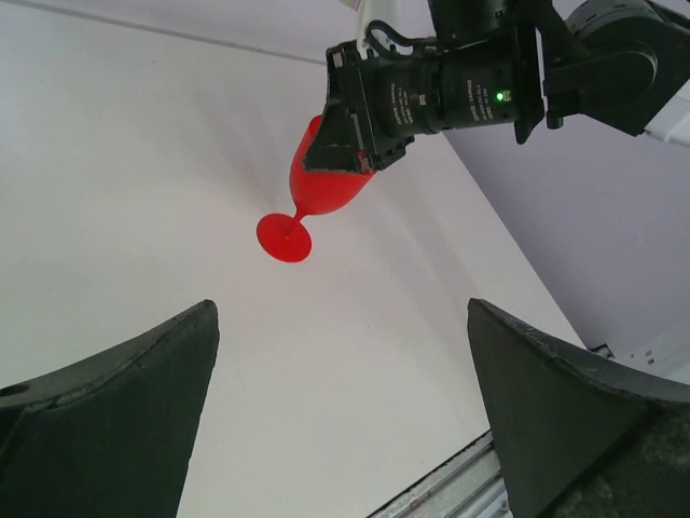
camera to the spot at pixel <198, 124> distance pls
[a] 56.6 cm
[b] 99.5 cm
[a]
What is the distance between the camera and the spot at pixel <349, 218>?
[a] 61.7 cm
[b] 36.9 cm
[a]
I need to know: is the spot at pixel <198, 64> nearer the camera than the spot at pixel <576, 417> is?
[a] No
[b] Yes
[a]
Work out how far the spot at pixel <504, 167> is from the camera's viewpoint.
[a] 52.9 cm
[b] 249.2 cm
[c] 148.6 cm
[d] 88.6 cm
[d]
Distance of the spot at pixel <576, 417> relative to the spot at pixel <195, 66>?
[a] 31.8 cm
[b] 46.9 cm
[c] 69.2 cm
[c]
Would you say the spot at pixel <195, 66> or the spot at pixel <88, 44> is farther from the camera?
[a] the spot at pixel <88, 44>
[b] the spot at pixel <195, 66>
[b]
